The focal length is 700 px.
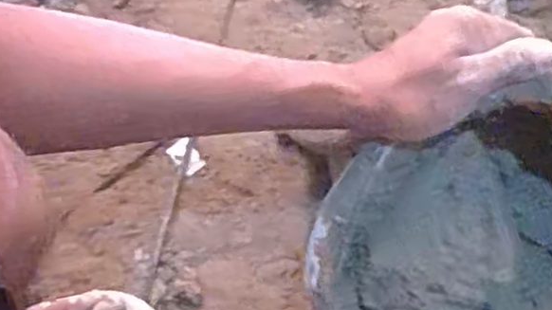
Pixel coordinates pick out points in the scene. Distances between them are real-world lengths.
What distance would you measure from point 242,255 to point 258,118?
27.5 centimetres

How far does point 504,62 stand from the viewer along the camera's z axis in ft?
1.274

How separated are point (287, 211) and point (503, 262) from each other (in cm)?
26.6

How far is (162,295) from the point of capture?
25.90 inches

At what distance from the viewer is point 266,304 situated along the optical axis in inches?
25.30

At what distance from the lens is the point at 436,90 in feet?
1.272

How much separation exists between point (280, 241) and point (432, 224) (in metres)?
0.234

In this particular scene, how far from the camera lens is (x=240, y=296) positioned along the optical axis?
64.9 cm

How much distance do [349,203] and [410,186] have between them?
0.042m

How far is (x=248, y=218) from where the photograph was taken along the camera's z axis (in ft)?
2.198

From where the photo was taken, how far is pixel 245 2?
73.3 cm

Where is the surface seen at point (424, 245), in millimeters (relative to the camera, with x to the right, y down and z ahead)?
(96, 58, 446)

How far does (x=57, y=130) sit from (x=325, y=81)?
0.146 m

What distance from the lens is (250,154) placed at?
679 millimetres

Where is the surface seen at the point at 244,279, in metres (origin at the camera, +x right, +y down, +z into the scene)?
(-0.026, 0.112, 0.653)

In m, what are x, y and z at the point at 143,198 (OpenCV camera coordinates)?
(-0.121, 0.040, 0.689)

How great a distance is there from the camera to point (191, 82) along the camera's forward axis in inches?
15.63
